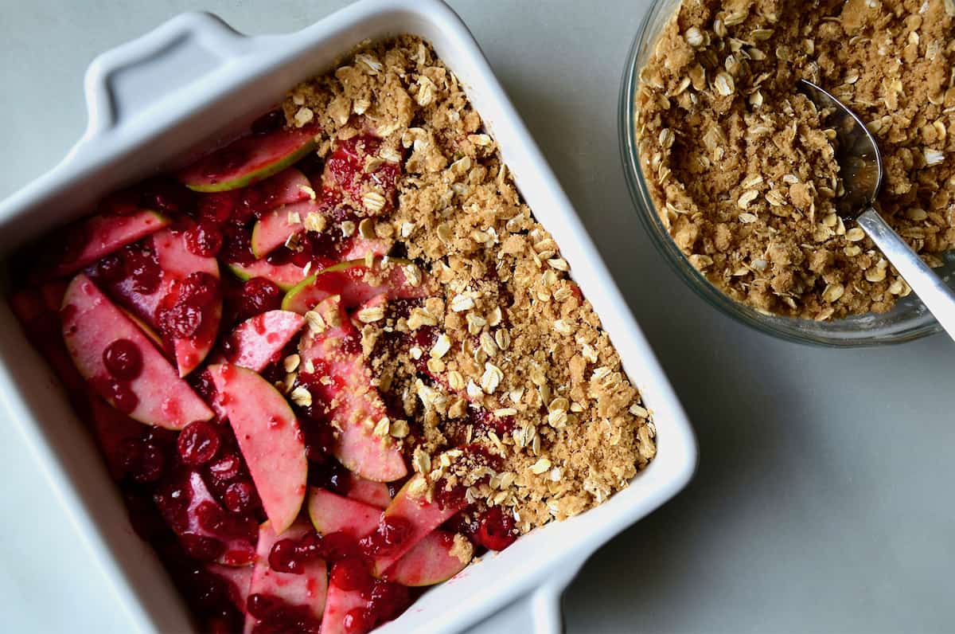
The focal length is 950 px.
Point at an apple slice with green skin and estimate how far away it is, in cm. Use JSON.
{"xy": [348, 395], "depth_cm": 38.9}
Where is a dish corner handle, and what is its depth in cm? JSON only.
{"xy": [154, 67], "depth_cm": 36.1}
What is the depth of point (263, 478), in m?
0.387
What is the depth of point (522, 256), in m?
0.393
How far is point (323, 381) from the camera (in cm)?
39.2
